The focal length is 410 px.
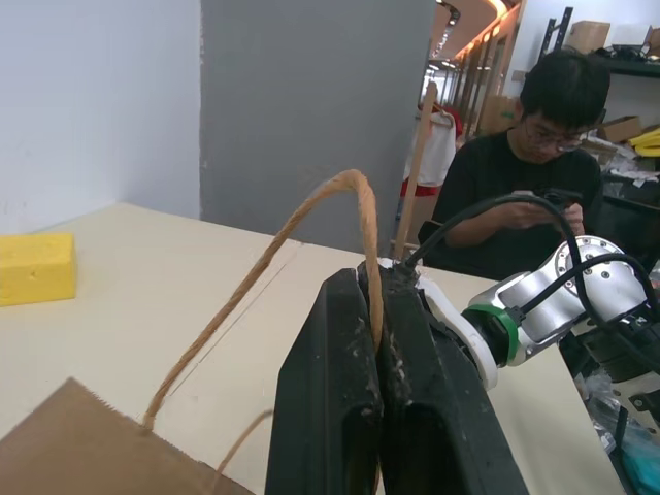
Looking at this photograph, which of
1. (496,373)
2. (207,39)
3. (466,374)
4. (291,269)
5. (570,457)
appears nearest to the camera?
(466,374)

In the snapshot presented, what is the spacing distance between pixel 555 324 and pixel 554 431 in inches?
6.34

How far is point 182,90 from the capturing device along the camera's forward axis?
0.867 meters

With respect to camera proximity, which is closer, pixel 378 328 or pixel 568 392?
pixel 378 328

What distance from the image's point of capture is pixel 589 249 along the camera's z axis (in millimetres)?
293

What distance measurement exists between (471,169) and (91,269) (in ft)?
2.772

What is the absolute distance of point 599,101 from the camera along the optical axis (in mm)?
849

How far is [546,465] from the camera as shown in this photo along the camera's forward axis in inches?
13.37

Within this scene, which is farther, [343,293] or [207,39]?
[207,39]

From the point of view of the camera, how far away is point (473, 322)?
0.931ft

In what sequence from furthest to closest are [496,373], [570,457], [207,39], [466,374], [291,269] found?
[207,39], [291,269], [570,457], [496,373], [466,374]

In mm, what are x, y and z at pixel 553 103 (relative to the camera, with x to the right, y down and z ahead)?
(473, -312, 857)

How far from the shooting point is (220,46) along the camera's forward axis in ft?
2.934

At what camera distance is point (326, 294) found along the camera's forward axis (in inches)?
2.93

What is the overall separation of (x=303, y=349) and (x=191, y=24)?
0.960 m

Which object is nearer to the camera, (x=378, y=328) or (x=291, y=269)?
(x=378, y=328)

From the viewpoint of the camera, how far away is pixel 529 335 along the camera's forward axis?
28.2 centimetres

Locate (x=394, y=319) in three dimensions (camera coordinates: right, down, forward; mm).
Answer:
(11, 12, 68)

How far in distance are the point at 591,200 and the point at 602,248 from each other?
31.13 inches

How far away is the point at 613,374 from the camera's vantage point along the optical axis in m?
0.285

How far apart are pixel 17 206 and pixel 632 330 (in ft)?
2.407

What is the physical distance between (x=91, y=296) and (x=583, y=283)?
1.647 feet

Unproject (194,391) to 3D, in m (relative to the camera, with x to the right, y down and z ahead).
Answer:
(-0.121, 0.126, 0.362)
